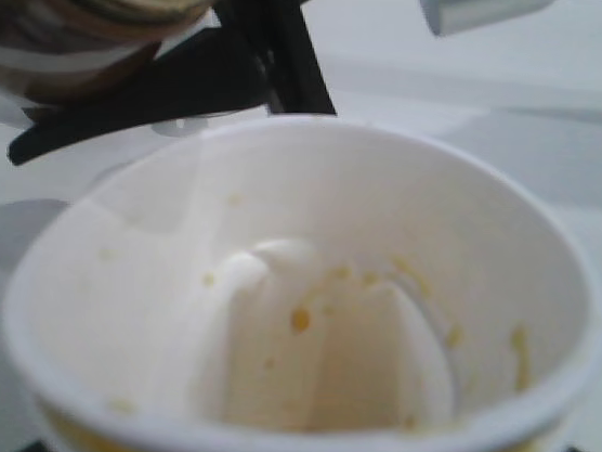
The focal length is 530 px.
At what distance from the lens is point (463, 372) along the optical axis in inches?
3.54

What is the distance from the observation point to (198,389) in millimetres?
94

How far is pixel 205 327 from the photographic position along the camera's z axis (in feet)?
0.33

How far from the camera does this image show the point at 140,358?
87mm

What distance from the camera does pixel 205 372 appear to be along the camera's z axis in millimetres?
97

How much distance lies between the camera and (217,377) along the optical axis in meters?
0.10
